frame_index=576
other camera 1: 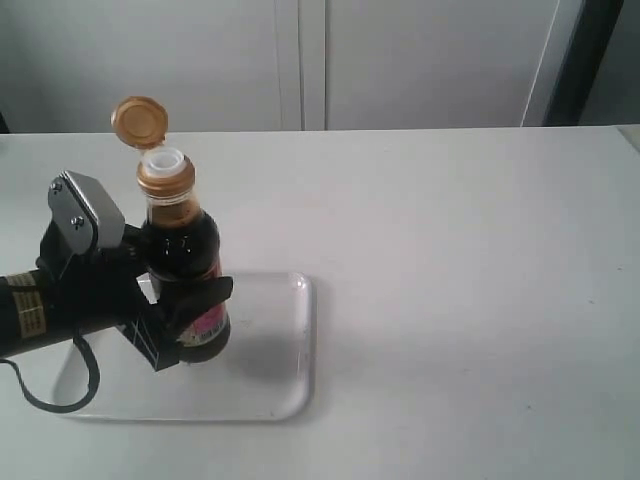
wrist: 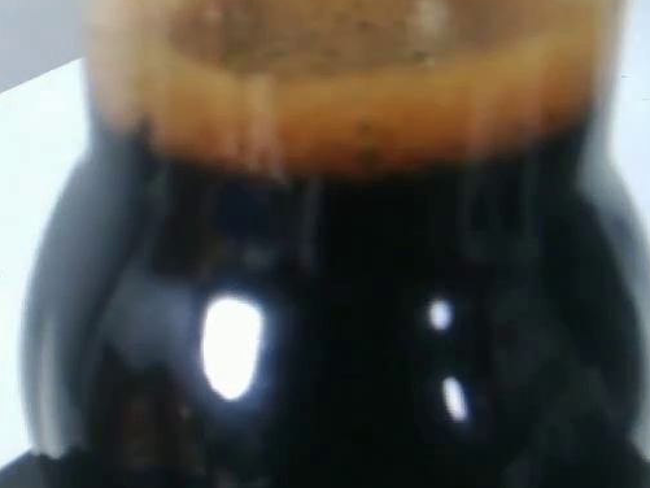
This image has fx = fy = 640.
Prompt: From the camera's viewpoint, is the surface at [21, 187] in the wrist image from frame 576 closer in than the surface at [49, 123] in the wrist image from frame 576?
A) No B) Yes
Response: B) Yes

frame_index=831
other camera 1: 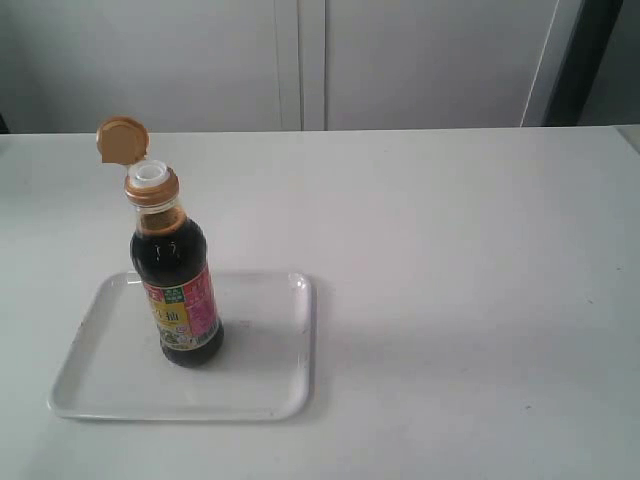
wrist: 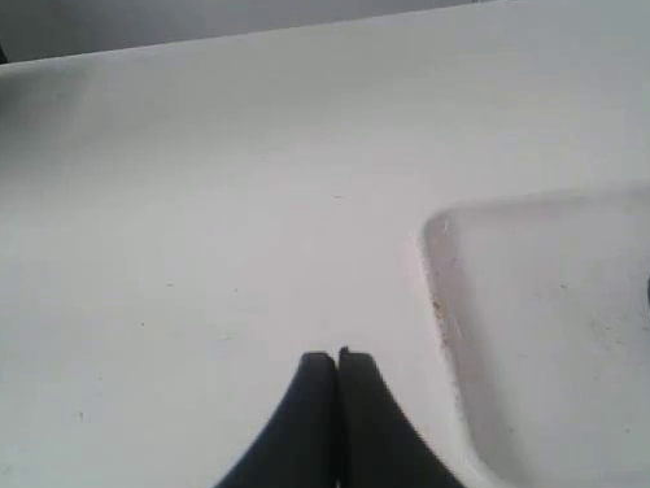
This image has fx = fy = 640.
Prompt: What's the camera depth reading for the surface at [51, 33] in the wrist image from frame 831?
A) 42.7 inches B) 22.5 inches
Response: A) 42.7 inches

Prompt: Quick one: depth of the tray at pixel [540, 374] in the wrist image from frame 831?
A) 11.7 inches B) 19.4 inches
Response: A) 11.7 inches

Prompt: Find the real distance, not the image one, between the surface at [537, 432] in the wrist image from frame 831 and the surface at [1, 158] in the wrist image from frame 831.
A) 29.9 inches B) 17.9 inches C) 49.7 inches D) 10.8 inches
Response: B) 17.9 inches

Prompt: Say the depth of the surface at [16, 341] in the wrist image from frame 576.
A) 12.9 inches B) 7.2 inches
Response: A) 12.9 inches

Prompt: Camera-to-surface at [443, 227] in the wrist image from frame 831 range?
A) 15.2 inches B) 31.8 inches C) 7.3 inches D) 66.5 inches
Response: A) 15.2 inches

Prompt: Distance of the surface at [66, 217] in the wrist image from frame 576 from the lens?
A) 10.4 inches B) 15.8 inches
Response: B) 15.8 inches

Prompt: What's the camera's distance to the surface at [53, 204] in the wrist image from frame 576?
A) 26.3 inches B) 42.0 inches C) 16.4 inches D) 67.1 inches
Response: C) 16.4 inches

